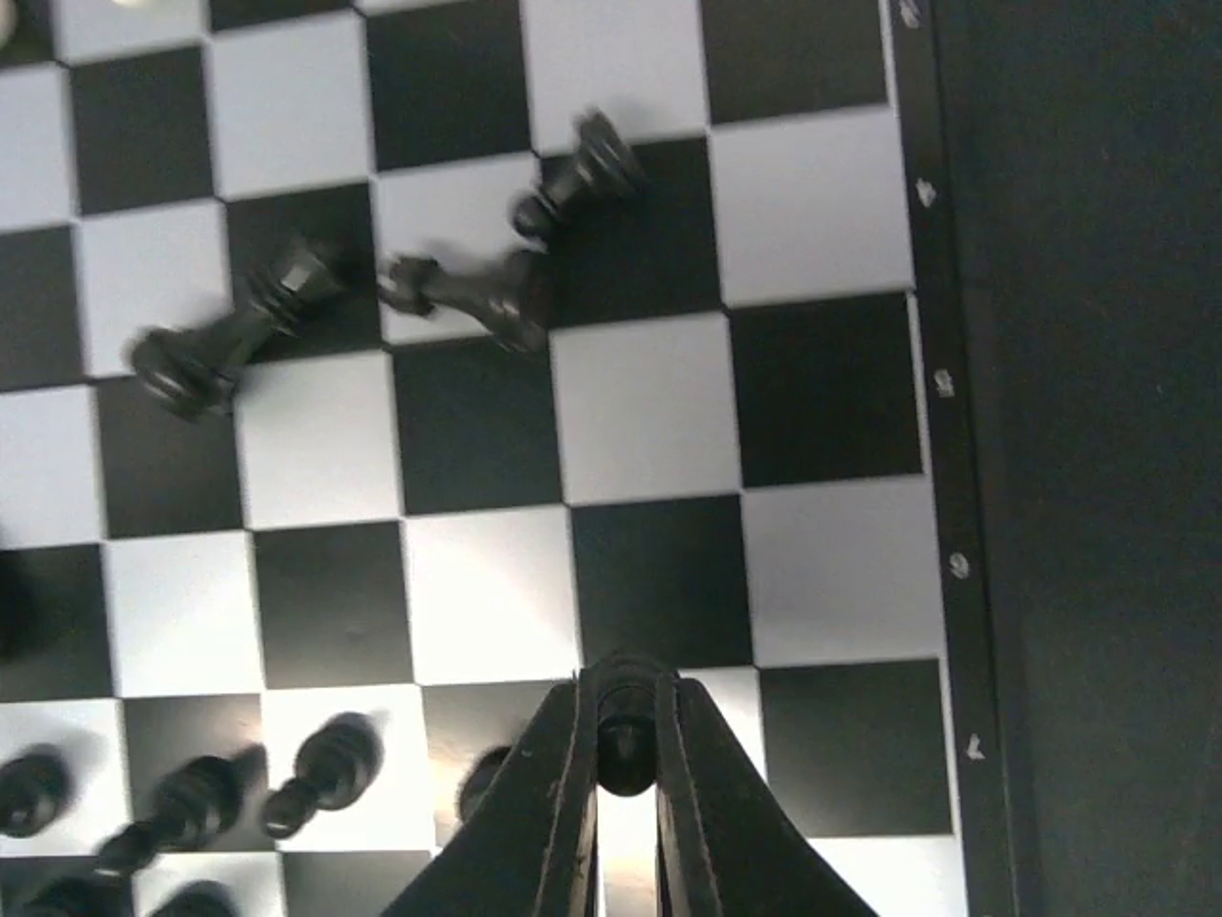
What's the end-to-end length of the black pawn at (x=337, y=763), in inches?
1.0 in
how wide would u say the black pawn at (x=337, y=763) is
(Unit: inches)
0.5 in
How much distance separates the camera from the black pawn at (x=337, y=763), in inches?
5.3 in
